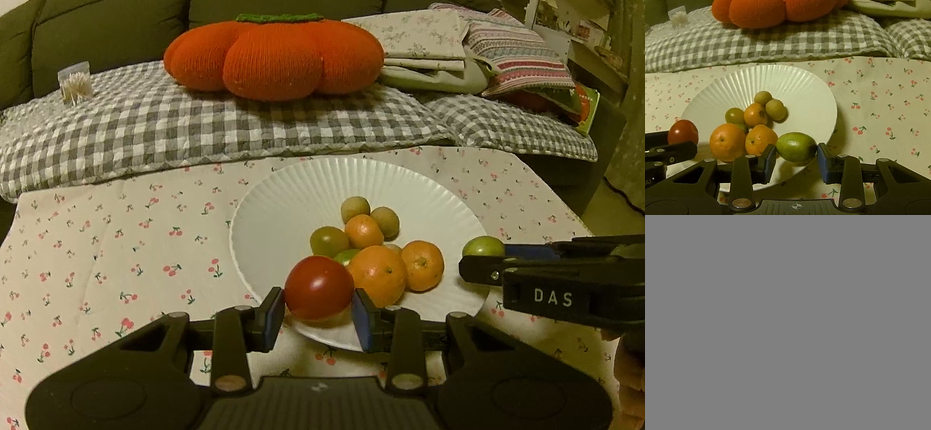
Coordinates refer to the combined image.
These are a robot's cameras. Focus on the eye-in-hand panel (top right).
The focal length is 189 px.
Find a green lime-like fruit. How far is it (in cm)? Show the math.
Pixel: (796, 146)
Endpoints: (788, 161), (804, 133)
Apparent size = √((804 − 788)² + (161 − 133)²) = 32 px
True size ≈ 2.4 cm
Depth = focal length × true size / apparent size = 189 × 2.4 / 32 = 14.2 cm
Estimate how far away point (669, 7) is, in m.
0.837
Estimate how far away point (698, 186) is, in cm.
6.1
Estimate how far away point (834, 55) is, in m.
0.350
